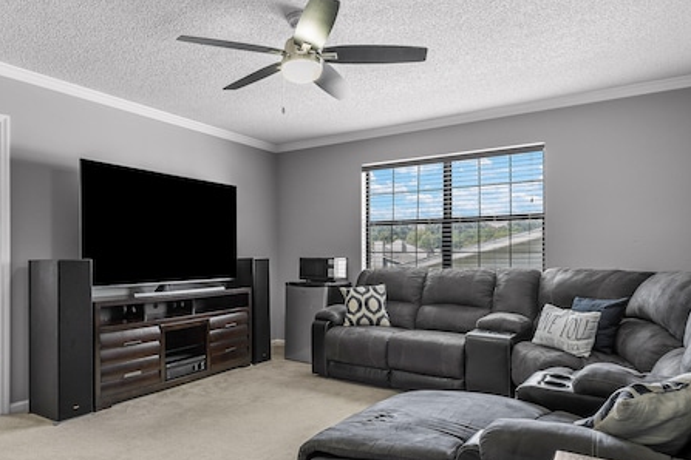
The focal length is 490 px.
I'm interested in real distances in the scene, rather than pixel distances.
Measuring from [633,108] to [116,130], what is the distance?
4.44m

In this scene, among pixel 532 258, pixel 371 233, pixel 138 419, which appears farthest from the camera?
pixel 371 233

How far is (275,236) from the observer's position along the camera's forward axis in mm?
6281

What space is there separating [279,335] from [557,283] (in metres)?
3.40

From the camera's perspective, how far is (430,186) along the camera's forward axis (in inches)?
214

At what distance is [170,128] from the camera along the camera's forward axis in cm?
481

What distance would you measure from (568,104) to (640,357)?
2.46 m

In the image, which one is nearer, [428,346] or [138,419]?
[138,419]

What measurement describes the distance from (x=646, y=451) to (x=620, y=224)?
140 inches

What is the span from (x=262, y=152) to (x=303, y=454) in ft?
15.4

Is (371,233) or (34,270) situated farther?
(371,233)

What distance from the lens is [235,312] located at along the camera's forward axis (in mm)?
4808

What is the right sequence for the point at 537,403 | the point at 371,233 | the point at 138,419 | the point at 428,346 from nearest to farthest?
the point at 537,403, the point at 138,419, the point at 428,346, the point at 371,233

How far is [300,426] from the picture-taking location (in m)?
3.18

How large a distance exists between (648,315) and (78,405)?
3.90m

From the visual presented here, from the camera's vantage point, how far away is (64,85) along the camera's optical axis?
3.78m

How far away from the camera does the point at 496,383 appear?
144 inches

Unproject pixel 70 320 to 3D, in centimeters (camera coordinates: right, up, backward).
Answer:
(-192, -63, -323)

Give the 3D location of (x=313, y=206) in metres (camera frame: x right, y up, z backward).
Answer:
(-0.42, 0.29, -6.05)

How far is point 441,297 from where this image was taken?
4.69 m

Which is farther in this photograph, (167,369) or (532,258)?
(532,258)

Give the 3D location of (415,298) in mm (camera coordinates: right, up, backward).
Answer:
(661, -676, -4817)

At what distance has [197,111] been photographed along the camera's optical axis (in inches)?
185
